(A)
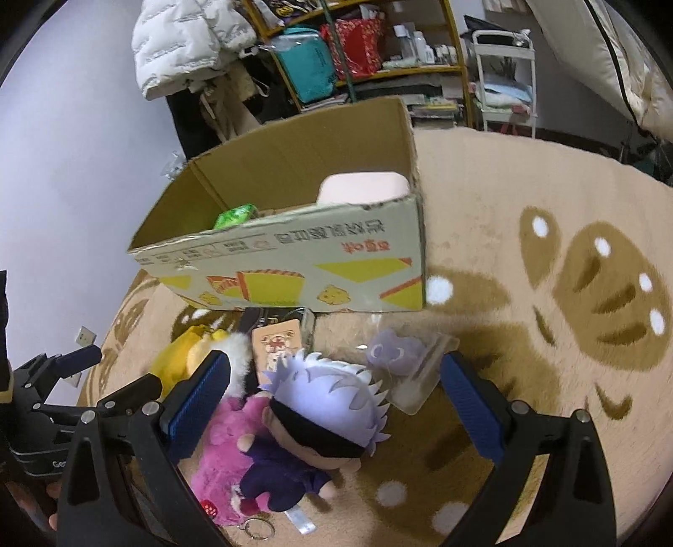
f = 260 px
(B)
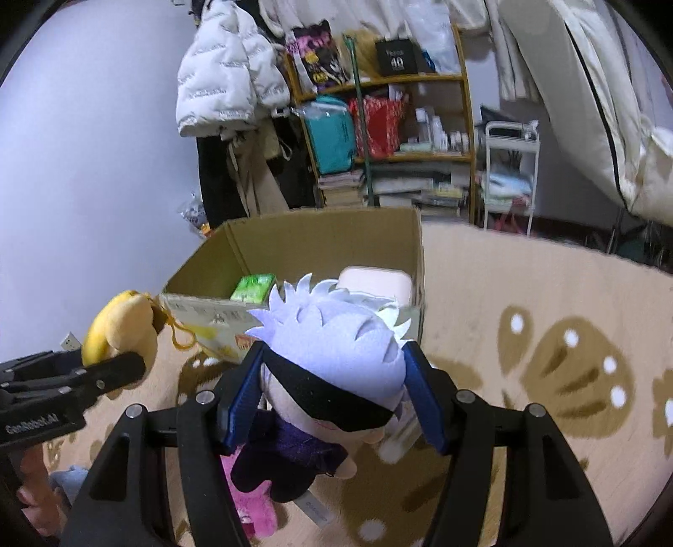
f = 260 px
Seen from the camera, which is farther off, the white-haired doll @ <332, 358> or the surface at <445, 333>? The more distant is the surface at <445, 333>.
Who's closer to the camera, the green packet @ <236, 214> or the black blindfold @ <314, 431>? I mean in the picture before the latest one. Going with the black blindfold.
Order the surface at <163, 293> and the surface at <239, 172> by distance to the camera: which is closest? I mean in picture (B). I'd say the surface at <163, 293>.
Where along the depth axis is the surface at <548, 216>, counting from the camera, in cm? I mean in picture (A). Somewhere near 19.2cm.
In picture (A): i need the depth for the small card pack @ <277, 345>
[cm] 18.9cm.
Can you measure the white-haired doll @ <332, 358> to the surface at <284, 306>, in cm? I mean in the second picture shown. Around 3.3cm, point to point.
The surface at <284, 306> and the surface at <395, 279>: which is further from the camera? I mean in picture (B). The surface at <395, 279>, I'd say.
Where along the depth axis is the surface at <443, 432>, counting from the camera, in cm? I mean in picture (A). It's 13.9cm away.
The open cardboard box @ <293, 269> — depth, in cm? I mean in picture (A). The camera is 16.1cm from the open cardboard box @ <293, 269>.
